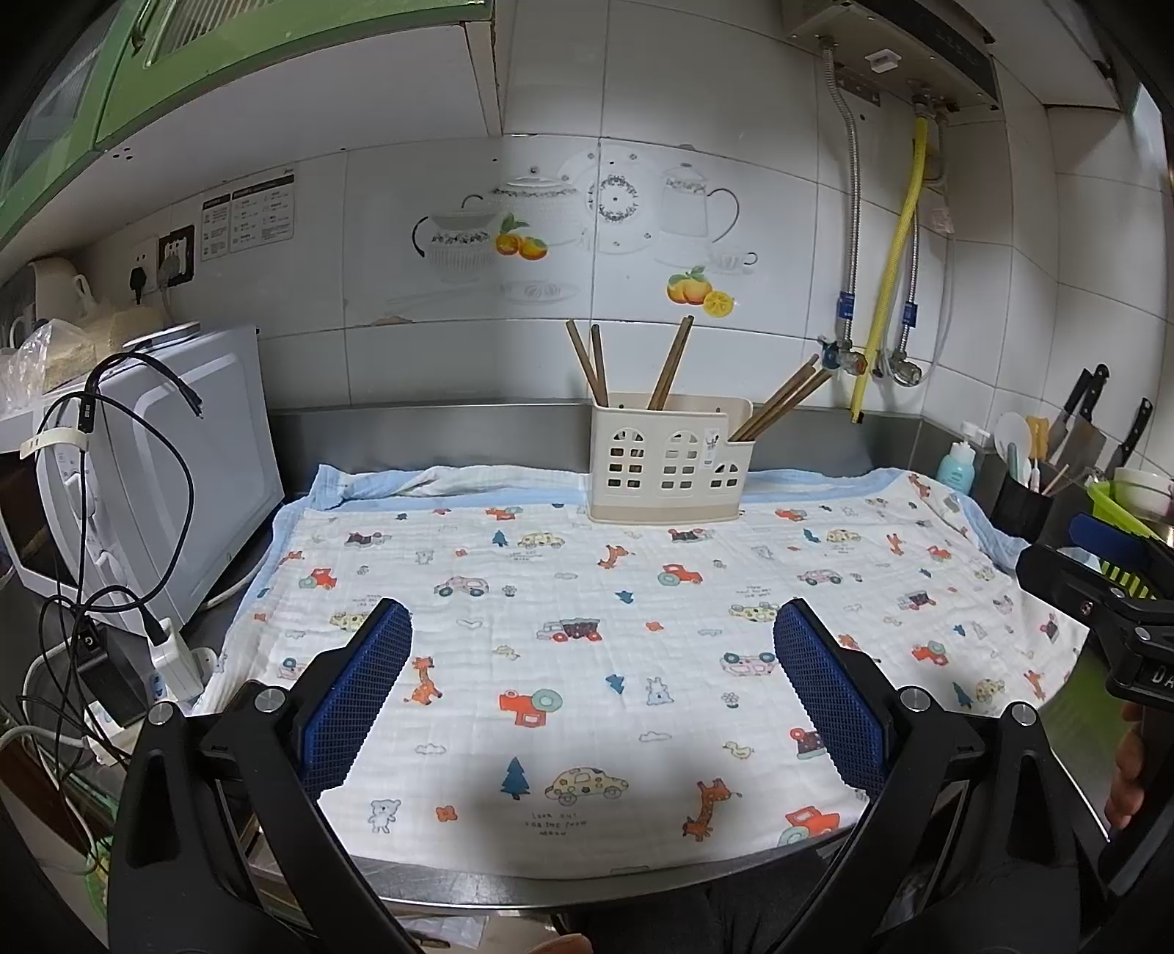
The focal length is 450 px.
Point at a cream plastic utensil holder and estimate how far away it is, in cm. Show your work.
Position in the image: (670, 465)
Endpoints: (669, 523), (674, 395)
Apparent span = √((674 - 669)² + (523 - 395)²) = 128 px
True span ≈ 15.6 cm
Distance = focal length × true span / apparent span = 450 × 15.6 / 128 = 54.8 cm
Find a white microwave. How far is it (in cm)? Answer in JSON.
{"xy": [221, 372], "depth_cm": 35.7}
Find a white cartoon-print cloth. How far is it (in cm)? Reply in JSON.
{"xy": [593, 707], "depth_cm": 30.1}
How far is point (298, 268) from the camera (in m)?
0.465
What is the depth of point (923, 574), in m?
0.441
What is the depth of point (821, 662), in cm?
7.9
